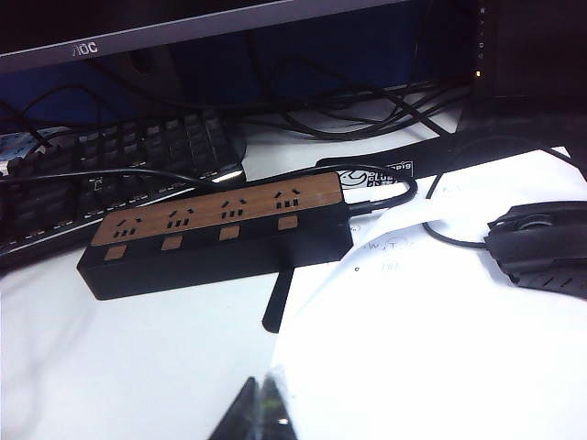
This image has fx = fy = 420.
How long does the power strip located at (284,225) measure from end to end? -> Approximately 195 millimetres
The power strip located at (284,225) is how far from the camera? -> Approximately 290 millimetres
